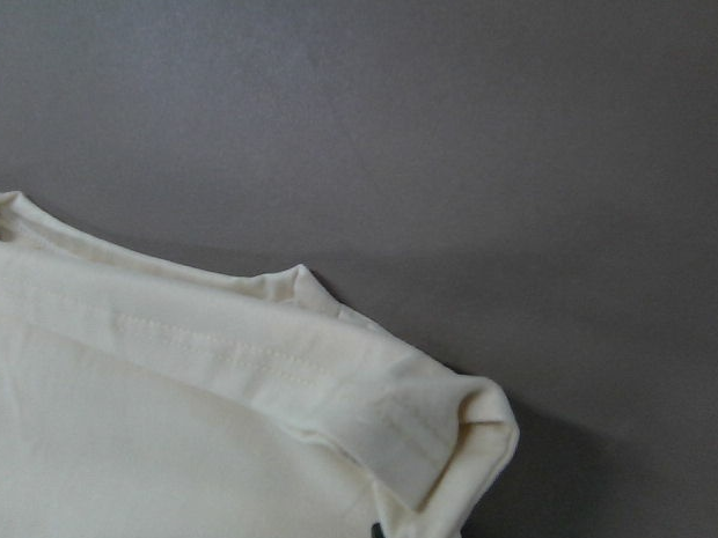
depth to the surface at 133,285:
21 centimeters
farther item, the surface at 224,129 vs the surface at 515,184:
The surface at 224,129
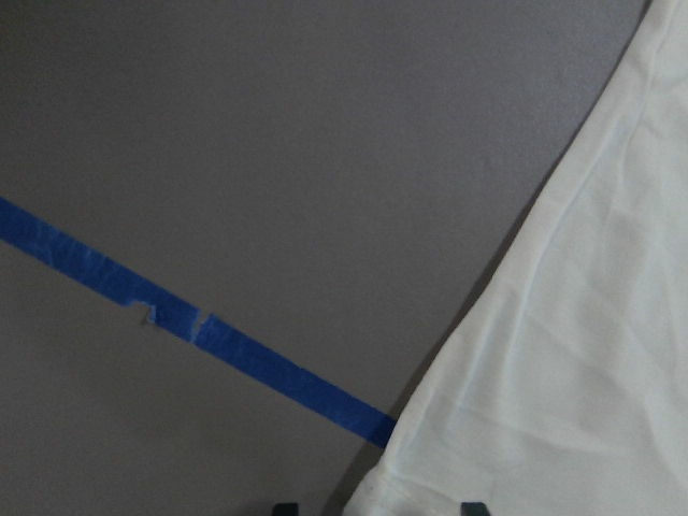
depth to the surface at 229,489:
15 centimeters
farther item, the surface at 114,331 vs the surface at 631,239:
The surface at 631,239
